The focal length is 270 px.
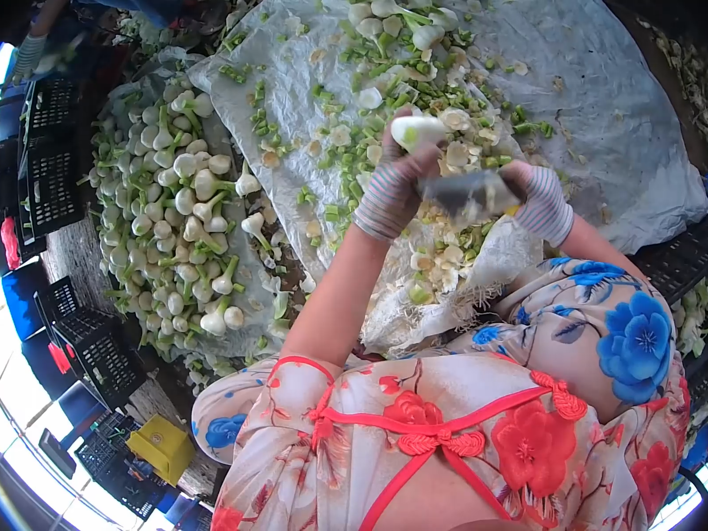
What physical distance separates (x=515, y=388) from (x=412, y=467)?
0.295 feet

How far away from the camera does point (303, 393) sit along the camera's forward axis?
23.6cm

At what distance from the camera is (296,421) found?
0.205 meters

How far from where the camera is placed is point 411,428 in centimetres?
17.2

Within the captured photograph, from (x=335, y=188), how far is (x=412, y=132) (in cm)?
27.2

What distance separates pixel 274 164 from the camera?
0.505 meters

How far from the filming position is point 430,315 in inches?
16.46

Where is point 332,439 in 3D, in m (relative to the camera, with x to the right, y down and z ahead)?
(-0.016, 0.134, 0.178)

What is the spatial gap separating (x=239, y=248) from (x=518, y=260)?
23.16 inches

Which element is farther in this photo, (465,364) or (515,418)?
(465,364)

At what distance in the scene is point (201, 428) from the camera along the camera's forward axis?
262mm

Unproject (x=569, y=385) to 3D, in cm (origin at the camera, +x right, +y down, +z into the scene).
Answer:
(15.4, 8.5, 13.3)

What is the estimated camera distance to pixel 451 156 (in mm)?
400

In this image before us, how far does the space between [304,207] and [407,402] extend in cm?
42.7

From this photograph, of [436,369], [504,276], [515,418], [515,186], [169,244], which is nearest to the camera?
[515,418]

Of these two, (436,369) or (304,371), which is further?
(304,371)

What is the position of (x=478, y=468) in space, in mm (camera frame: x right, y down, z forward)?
(81, 132, 126)

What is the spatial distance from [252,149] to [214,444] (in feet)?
1.719

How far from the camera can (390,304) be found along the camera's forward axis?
528 millimetres

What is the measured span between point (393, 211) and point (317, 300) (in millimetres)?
132

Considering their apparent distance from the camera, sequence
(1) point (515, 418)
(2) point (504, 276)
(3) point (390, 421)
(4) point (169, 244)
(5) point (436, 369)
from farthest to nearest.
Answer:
(4) point (169, 244) > (2) point (504, 276) > (5) point (436, 369) > (3) point (390, 421) > (1) point (515, 418)

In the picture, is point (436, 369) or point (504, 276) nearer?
point (436, 369)

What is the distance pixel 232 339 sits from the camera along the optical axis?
0.704 metres
